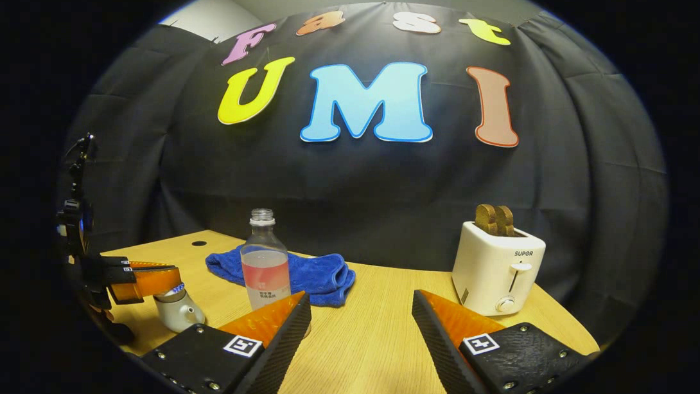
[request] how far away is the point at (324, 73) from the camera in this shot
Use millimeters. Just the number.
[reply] 505
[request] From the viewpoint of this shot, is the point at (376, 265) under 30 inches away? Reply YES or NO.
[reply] YES
